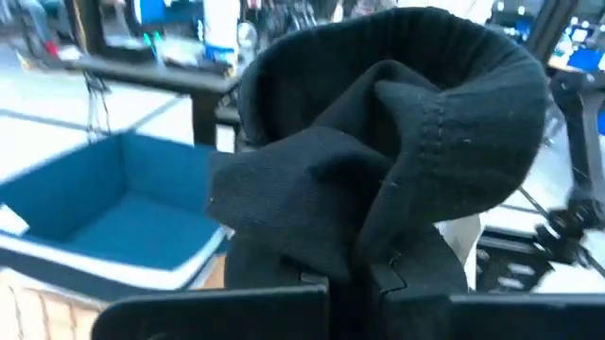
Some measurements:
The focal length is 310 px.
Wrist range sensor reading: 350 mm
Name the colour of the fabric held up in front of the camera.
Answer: The fabric is black or very dark grey.
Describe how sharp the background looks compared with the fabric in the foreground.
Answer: The background is blurry, while the fabric in the foreground is in clearer focus.
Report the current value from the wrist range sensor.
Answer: The wrist range sensor reads 350 mm.
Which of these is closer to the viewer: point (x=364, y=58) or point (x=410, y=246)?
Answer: point (x=410, y=246)
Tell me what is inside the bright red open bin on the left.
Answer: The open bin on the left is blue rather than red, and no objects can be seen inside it.
